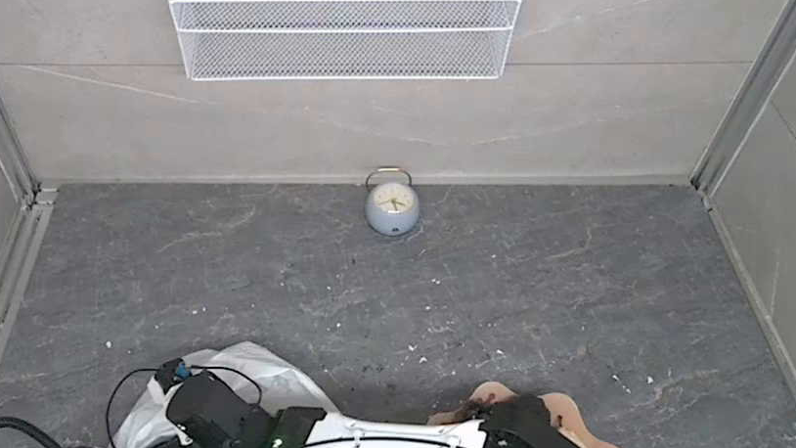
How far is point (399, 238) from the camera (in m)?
1.150
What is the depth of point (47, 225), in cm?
118.0
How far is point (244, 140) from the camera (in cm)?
120.4
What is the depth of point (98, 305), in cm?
107.2
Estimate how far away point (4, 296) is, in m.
1.113
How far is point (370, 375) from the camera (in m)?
0.992
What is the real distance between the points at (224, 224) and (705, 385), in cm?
75.5
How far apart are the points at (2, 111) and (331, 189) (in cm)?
54.8
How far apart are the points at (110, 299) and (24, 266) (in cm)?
17.8
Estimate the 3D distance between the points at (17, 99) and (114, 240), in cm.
27.0
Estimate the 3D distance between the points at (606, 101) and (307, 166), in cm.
50.3
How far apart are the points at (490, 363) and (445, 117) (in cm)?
41.0
